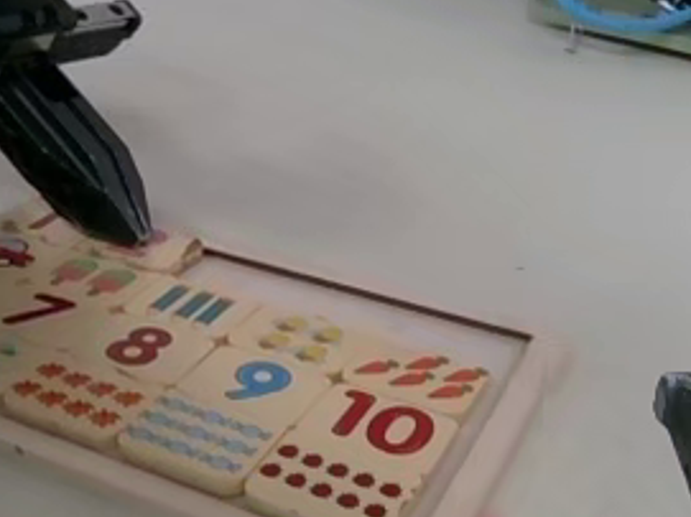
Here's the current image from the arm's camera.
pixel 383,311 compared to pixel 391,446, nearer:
pixel 391,446
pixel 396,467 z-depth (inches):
9
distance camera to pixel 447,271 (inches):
13
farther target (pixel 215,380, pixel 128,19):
pixel 128,19
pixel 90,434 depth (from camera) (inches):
9
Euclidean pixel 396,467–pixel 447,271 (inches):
4
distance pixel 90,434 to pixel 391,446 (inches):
3
